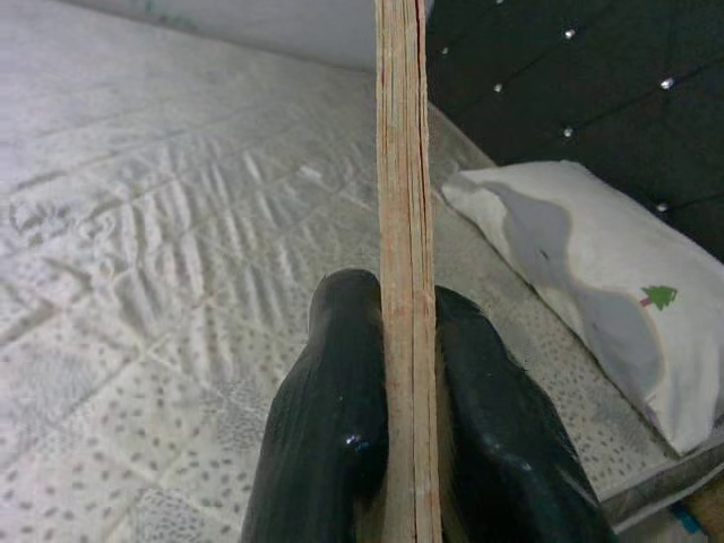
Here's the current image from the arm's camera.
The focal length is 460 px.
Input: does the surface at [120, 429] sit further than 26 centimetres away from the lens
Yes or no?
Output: Yes
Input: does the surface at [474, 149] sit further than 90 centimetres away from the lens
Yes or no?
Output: Yes
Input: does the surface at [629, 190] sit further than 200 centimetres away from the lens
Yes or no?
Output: No
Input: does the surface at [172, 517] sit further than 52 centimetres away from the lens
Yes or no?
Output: No
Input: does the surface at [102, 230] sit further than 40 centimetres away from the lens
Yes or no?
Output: Yes
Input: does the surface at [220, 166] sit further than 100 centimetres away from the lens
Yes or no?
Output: No
